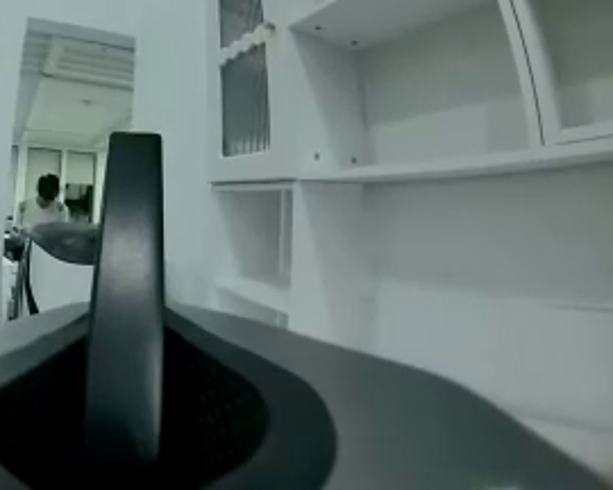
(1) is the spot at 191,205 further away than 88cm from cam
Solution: yes
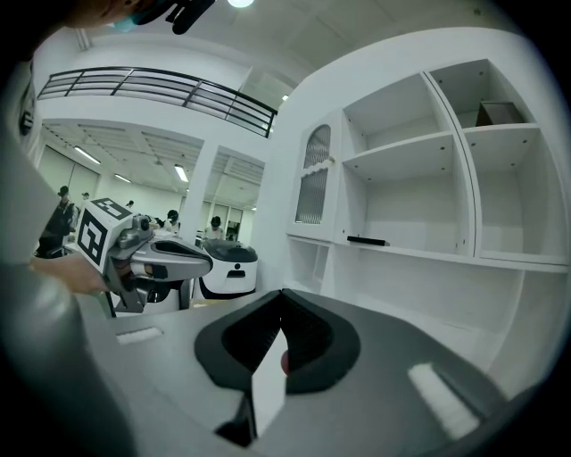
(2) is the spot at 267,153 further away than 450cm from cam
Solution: no
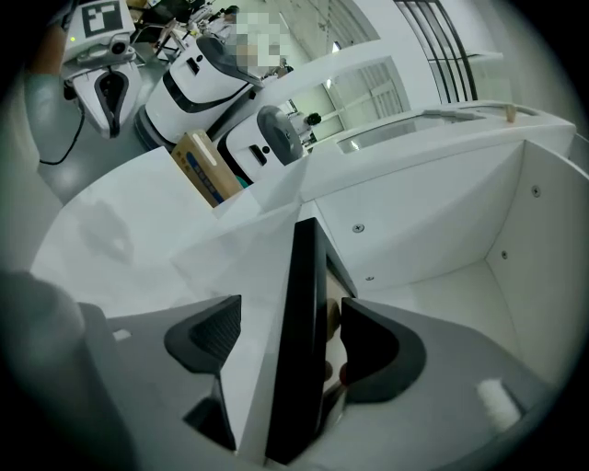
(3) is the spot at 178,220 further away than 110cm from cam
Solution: no
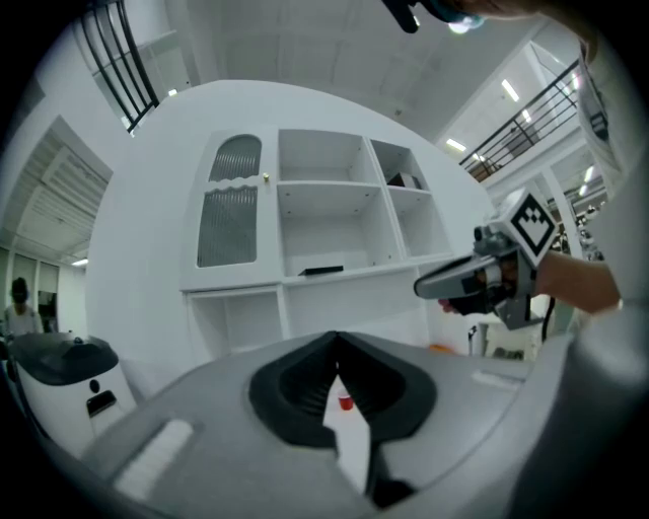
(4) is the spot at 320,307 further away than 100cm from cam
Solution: no
